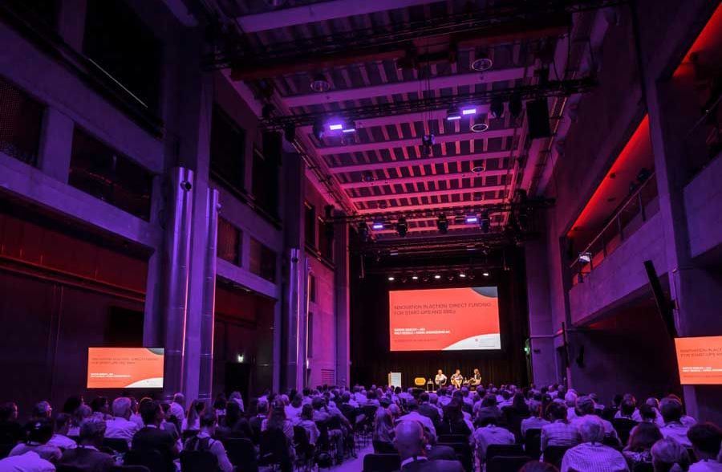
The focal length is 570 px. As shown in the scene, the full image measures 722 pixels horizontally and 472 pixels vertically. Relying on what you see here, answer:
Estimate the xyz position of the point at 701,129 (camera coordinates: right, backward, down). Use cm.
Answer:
(520, -872, -162)

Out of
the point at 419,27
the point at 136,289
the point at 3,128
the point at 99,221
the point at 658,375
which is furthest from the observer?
the point at 658,375

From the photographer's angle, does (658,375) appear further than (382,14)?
Yes

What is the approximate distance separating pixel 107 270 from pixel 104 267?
3.8 inches

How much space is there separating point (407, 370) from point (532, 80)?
1821cm

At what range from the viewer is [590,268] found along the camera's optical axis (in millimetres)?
16016

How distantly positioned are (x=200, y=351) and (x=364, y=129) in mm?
8647

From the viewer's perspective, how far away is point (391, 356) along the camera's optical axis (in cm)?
2877

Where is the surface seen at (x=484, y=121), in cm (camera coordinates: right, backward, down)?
(358, -1662, -333)

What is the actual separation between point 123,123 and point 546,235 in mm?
16903

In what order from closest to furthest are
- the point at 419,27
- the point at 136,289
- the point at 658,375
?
the point at 419,27 < the point at 136,289 < the point at 658,375

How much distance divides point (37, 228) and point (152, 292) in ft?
7.54

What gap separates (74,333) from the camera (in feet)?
36.4

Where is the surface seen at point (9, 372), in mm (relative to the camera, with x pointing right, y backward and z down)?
(-5785, -9398, 2236)

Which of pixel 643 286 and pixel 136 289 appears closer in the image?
pixel 643 286

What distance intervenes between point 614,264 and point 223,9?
32.9ft

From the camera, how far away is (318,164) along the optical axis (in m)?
19.5

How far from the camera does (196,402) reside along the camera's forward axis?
7504 millimetres

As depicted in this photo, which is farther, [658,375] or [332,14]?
[658,375]

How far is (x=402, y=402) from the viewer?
1543 cm

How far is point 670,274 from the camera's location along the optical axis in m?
8.94

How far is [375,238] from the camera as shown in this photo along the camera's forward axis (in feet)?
94.0

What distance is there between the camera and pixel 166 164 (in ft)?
36.6
